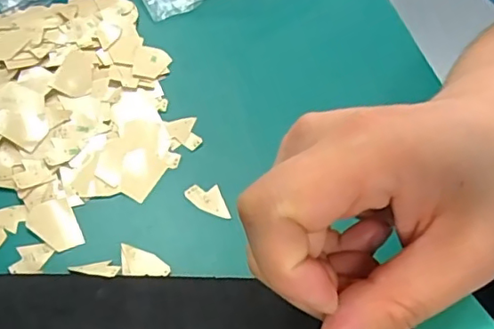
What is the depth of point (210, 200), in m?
0.29
